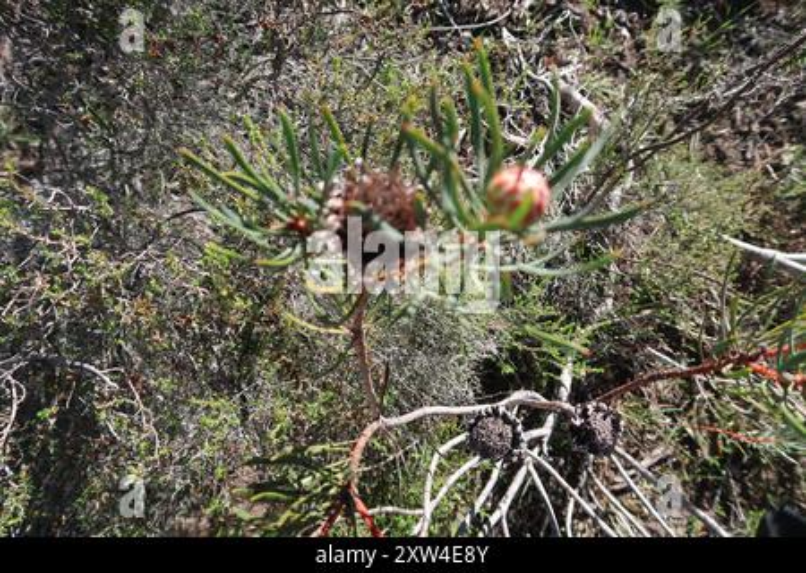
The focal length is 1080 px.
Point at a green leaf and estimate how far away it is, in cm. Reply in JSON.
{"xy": [595, 219], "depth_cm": 40.0}
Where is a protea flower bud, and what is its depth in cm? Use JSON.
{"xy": [516, 194], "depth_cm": 37.3}
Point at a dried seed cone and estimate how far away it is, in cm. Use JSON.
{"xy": [371, 199], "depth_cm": 40.5}
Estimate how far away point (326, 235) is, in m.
0.422
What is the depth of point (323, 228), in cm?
41.5
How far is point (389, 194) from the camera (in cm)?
40.6
